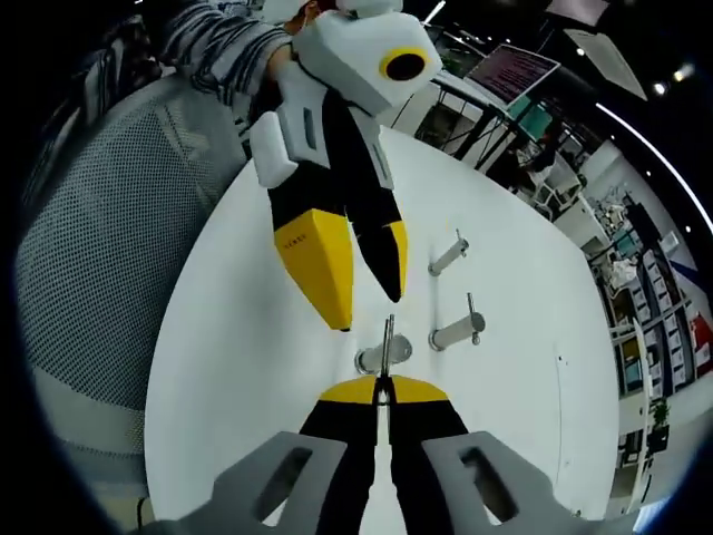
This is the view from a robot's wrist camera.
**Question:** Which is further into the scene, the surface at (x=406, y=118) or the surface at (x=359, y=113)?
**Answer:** surface at (x=406, y=118)

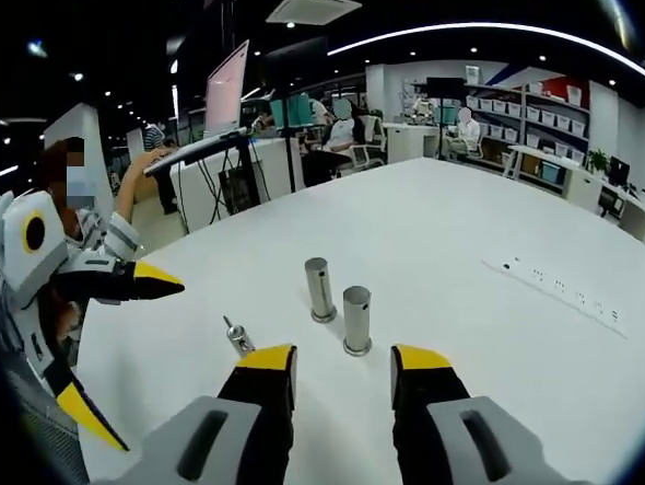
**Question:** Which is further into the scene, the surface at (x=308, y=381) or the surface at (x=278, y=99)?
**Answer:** surface at (x=278, y=99)

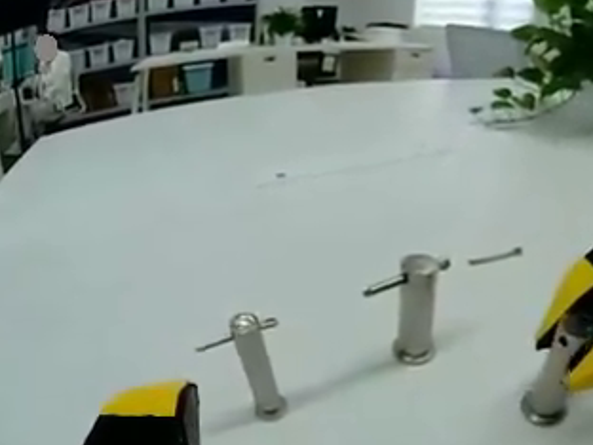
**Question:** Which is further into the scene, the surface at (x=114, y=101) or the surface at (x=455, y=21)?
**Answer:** surface at (x=114, y=101)

